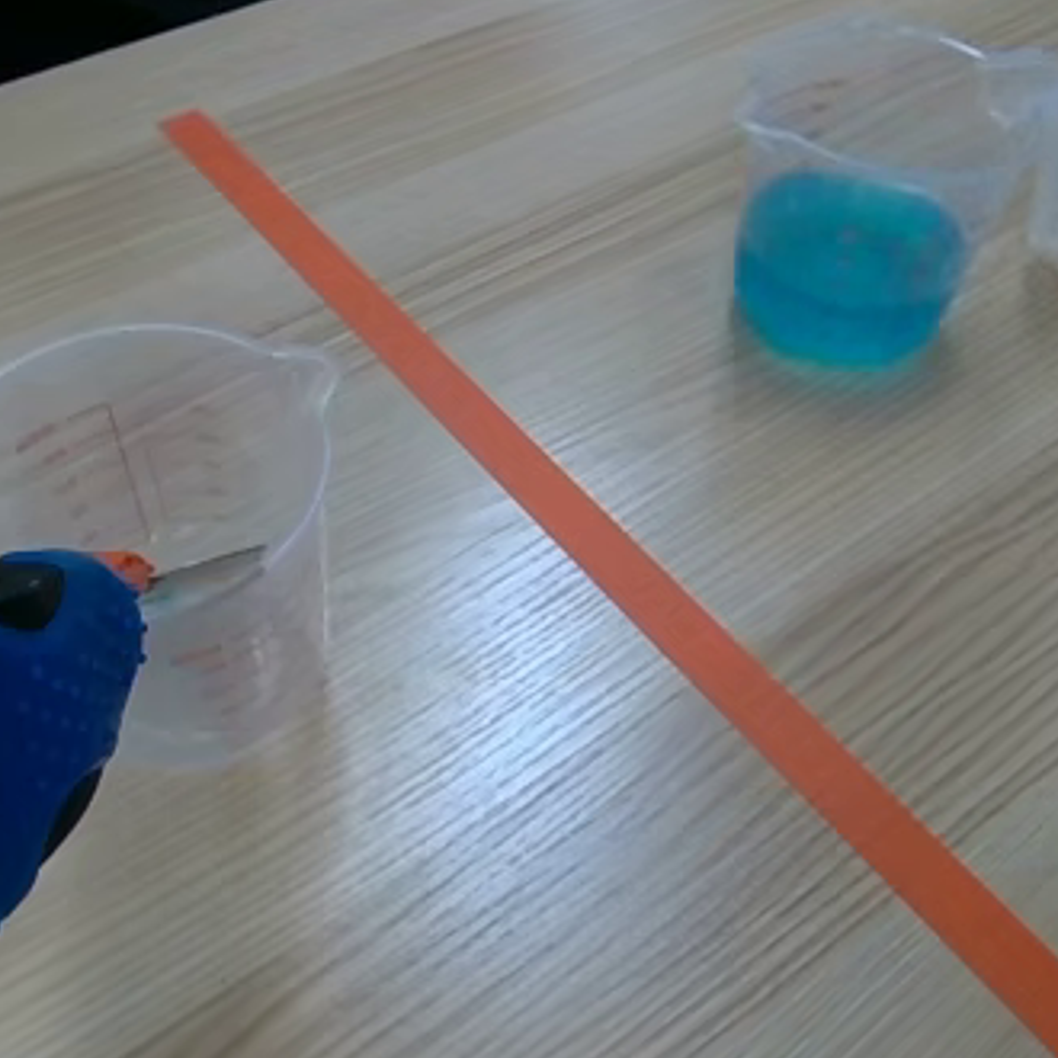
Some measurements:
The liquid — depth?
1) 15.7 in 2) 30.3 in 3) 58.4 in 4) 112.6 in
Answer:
1
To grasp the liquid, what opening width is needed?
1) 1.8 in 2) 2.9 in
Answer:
2
